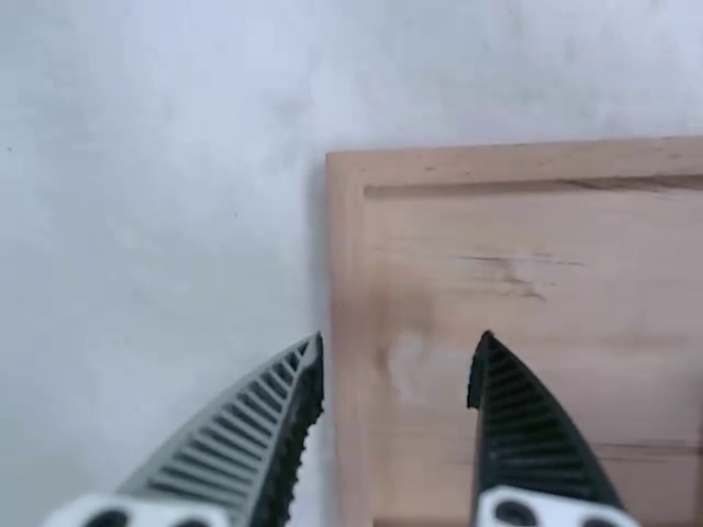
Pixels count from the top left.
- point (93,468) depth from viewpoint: 0.154 m
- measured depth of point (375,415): 0.146 m
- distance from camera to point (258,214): 0.141 m
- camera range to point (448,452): 0.146 m
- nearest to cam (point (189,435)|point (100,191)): point (189,435)
